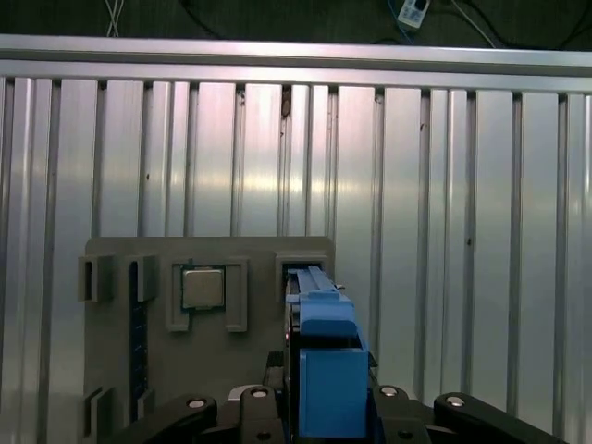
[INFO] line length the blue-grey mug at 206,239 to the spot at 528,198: can't see any blue-grey mug
[INFO] distance camera to the small square chip: 293 mm
[INFO] sensor-to-spot at 517,33 distance: 1180 mm
